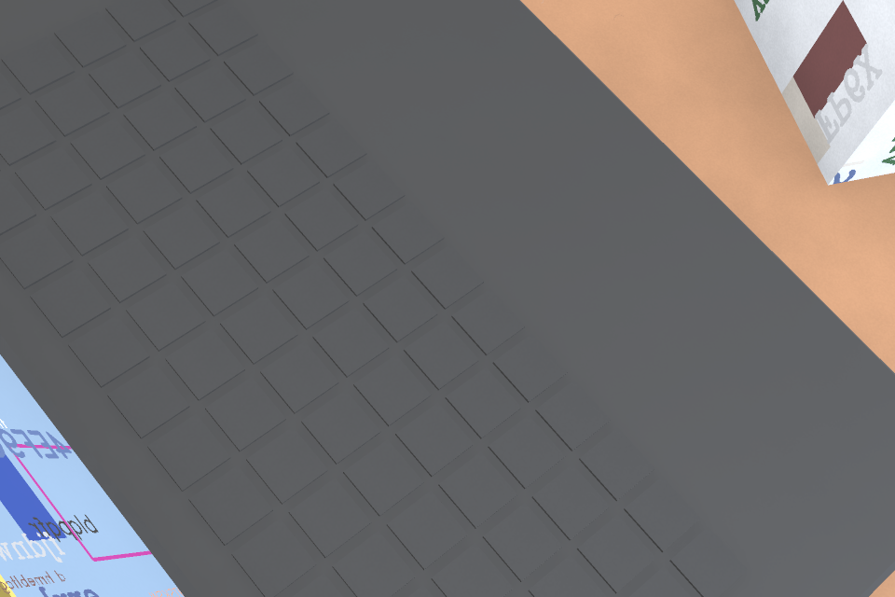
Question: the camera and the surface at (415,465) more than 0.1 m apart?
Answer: Yes

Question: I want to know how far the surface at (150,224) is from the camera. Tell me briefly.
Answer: In this image, the depth of the surface at (150,224) is roughly 0.384 m.

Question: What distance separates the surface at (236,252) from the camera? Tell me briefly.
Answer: The surface at (236,252) has a depth from the camera of 0.385 m.

